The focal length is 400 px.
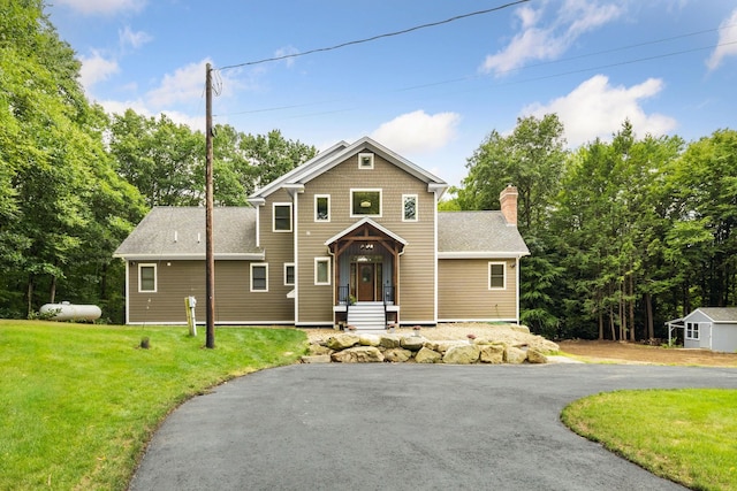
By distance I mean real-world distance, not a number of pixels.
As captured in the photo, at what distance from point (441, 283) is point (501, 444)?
14.7 meters

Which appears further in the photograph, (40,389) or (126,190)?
(126,190)

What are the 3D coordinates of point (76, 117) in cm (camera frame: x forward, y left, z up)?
(2420, 1768, 774)

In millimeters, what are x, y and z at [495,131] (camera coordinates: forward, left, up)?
(33531, -10677, 9565)

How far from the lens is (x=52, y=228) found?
21.2 m

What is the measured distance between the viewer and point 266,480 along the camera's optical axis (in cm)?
437

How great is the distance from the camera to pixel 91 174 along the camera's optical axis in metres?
21.4

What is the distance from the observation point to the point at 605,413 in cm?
673

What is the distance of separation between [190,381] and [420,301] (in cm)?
1192

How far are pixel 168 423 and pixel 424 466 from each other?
13.6 feet

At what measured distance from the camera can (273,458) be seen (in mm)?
4961

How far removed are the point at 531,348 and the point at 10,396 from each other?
1322 centimetres

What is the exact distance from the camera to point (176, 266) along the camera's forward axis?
19375mm

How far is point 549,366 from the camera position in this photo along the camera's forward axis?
1255 cm

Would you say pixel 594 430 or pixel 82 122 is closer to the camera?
pixel 594 430

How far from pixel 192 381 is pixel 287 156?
34004 millimetres

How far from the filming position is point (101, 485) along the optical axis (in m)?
4.15

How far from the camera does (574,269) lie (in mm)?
29750

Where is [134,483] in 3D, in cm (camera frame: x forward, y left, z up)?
(434, 254, -259)

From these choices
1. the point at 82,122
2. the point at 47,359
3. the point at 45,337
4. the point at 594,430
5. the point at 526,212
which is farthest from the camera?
the point at 526,212

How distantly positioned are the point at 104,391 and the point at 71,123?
17805 millimetres

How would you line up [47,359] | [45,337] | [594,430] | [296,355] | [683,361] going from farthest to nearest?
[683,361], [296,355], [45,337], [47,359], [594,430]
